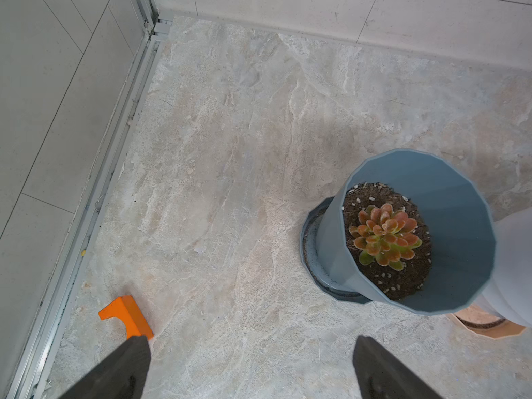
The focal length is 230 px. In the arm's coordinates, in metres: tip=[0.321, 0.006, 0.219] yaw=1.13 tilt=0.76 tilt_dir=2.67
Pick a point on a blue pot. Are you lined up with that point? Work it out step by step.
Blue pot: at (430, 231)
Where the gripper would land if lowered straight down: (247, 304)
Error right in the image ≈ 0.207 m
Error up in the image ≈ 0.077 m
Image right, in the arm's axes = (cos(yaw), sin(yaw)) = (cos(1.13), sin(1.13)) = (0.427, 0.904)
Image up, in the arm's axes = (-sin(yaw), cos(yaw)) = (-0.904, 0.427)
Move = error right * image right + error up * image up = 0.207 * (0.427, 0.904) + 0.077 * (-0.904, 0.427) = (0.019, 0.220) m
Target = tip + move = (0.321, 0.006) + (0.019, 0.220) = (0.340, 0.226) m
Distance to move = sqrt(0.019^2 + 0.220^2) = 0.221 m
Lined up (within 0.02 m)? 0.221 >= 0.02, so no
